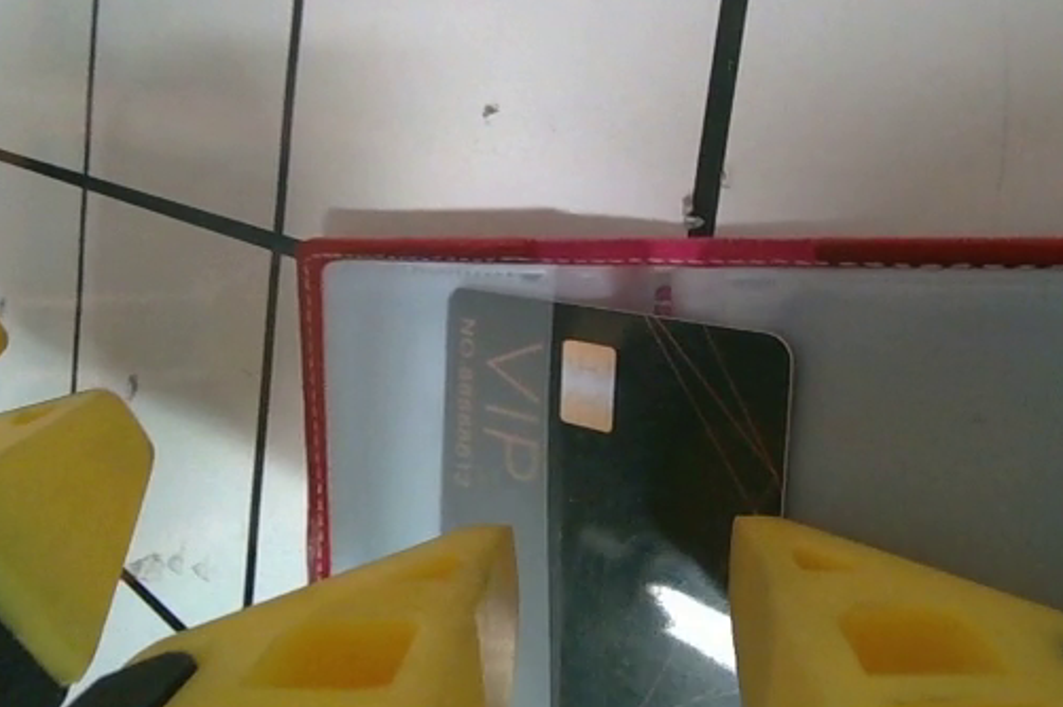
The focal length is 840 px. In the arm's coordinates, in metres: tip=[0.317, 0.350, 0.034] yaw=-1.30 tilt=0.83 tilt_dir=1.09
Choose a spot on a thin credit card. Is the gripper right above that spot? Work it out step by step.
Thin credit card: at (610, 432)
Where the gripper would land: (697, 534)
Offset right in the picture: about -0.012 m
Offset up in the picture: about 0.012 m
Picture right, in the arm's axes = (cos(yaw), sin(yaw)) = (cos(-1.30), sin(-1.30)) = (0.267, -0.964)
Picture up, in the arm's axes = (-sin(yaw), cos(yaw)) = (0.964, 0.267)
Move = offset right * picture right + offset up * picture up = -0.012 * (0.267, -0.964) + 0.012 * (0.964, 0.267) = (0.008, 0.015) m
Target = tip + move = (0.317, 0.350) + (0.008, 0.015) = (0.325, 0.365) m
Distance to move = sqrt(0.008^2 + 0.015^2) = 0.017 m
Lined up (within 0.02 m)? 0.017 < 0.02, so yes
